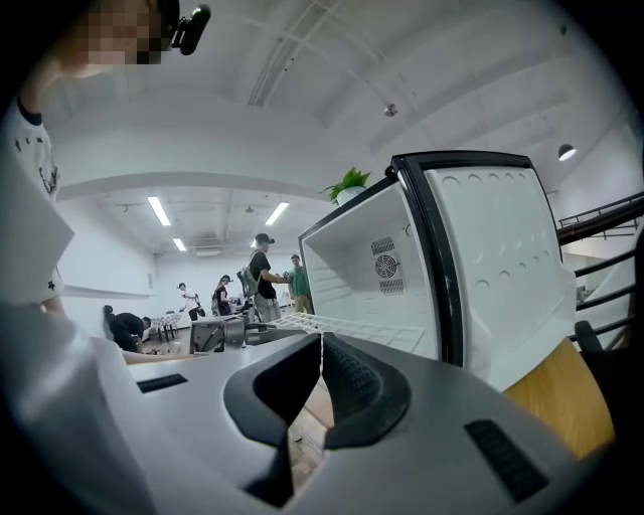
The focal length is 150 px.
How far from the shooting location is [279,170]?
1.53 meters

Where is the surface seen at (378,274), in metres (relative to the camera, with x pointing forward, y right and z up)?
(0.528, 0.203, -0.060)

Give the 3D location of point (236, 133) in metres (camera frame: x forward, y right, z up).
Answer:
(1.278, -0.948, 1.380)

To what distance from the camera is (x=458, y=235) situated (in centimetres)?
17.8

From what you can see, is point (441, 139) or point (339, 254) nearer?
point (339, 254)

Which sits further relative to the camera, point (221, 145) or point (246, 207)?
point (246, 207)

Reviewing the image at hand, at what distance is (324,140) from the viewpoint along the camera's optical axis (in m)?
2.10

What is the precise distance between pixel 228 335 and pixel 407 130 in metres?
3.92

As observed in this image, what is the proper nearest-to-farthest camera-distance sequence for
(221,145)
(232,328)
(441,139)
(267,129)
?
1. (232,328)
2. (221,145)
3. (267,129)
4. (441,139)

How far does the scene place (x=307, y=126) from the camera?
1936 millimetres

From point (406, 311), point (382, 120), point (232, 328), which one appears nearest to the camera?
point (232, 328)

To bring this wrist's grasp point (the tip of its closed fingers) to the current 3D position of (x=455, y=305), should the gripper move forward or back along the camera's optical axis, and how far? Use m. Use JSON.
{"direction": "forward", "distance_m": 0.063}

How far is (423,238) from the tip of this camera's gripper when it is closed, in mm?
202

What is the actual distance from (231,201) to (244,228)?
1.27 metres

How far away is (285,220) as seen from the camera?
417.0 cm

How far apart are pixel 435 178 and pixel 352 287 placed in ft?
1.62

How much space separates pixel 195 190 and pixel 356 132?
11.189 feet

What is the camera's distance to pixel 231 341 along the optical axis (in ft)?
0.58

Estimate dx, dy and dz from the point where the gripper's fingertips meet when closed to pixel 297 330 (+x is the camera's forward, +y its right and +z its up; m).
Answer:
(0.143, -0.037, -0.075)

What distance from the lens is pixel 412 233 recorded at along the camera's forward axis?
42.6 cm

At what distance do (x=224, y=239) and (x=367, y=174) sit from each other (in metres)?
5.43

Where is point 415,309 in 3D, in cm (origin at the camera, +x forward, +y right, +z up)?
(42.7, 29.5, -16.5)

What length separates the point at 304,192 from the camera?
179.5cm

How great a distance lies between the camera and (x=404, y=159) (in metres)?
0.20

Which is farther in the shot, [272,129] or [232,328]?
[272,129]

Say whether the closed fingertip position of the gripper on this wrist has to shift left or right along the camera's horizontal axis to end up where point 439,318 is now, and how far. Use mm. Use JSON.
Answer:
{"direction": "right", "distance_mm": 181}

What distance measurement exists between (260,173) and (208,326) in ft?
5.25
